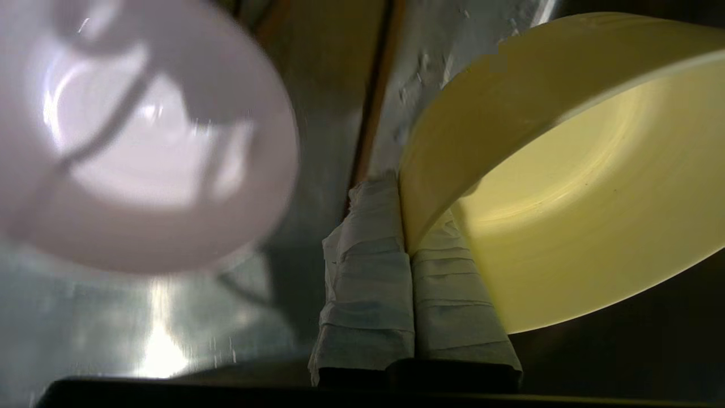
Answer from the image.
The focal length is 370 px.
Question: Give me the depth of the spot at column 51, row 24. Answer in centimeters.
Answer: 13.2 cm

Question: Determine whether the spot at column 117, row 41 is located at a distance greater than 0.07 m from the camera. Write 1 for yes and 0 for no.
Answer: 1

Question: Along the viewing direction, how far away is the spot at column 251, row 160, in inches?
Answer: 8.2 in

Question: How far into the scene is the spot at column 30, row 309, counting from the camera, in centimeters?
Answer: 20.6 cm

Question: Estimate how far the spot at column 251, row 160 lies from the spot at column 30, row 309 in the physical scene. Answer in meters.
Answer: 0.152 m

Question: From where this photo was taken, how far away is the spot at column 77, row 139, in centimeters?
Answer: 16.1 cm

